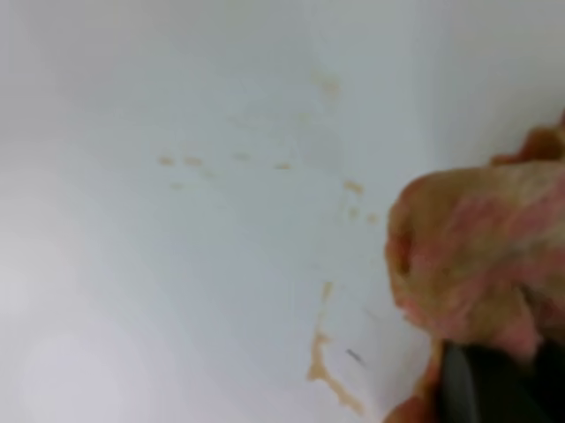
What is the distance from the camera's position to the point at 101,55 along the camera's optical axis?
15.2cm

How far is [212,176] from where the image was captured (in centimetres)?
15.1

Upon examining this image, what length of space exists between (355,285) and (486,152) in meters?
0.05

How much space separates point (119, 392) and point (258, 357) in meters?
0.04

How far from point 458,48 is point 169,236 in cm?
9.3

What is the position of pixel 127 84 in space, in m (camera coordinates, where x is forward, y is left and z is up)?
(0.151, 0.041, 0.040)

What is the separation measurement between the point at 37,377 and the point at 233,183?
8.8 centimetres

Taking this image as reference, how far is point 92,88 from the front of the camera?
15.3 cm

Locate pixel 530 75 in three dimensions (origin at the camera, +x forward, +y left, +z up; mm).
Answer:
(135, -64, 38)

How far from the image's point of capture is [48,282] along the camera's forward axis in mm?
164

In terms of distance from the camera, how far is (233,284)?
0.15 metres

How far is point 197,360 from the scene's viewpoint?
159mm

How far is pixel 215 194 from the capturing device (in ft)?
0.50

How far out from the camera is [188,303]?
157mm

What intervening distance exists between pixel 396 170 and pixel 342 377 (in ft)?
0.20

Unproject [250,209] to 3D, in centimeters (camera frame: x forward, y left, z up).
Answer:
(15.0, 0.6, 0.5)

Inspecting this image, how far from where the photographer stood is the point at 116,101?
0.15 m

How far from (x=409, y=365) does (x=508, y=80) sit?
79 mm
